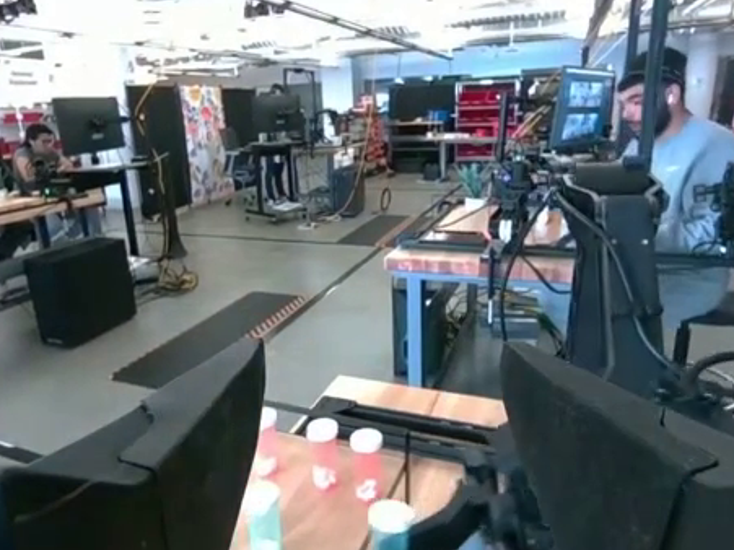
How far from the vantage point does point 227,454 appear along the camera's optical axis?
0.079m

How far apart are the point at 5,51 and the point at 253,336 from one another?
3996mm

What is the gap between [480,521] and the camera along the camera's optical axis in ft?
1.145

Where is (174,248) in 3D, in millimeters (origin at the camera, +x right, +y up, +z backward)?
(-1790, 250, -4828)

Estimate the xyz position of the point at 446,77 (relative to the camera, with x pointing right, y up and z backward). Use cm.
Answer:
(87.4, 218.5, -584.9)

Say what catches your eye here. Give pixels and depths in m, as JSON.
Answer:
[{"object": "desk", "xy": [521, 269], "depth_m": 1.727}]

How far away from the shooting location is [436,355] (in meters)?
2.479

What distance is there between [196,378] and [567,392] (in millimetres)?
59

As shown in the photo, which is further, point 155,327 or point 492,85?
point 492,85

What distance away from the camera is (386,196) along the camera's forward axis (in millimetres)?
6388

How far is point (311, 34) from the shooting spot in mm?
5852

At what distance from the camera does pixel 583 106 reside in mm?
2963

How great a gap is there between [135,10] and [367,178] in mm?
3152

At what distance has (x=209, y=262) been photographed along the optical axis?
15.688 ft

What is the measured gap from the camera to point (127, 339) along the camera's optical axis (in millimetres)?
3273

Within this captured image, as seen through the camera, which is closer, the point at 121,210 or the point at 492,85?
the point at 121,210

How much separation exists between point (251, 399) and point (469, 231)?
1.956 m

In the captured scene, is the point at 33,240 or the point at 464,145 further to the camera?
the point at 464,145
